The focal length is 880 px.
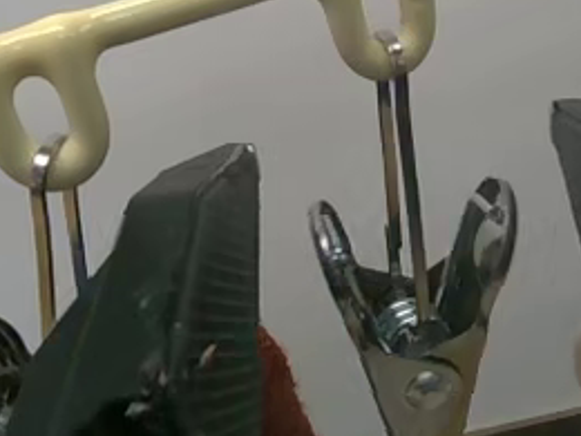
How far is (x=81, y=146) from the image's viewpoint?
0.147m

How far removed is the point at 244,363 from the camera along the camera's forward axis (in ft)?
0.267

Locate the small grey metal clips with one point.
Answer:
(407, 311)

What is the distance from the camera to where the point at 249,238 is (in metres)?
0.093

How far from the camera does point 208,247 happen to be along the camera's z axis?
3.21 inches

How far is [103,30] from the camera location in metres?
0.148

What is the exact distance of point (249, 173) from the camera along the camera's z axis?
0.100 meters
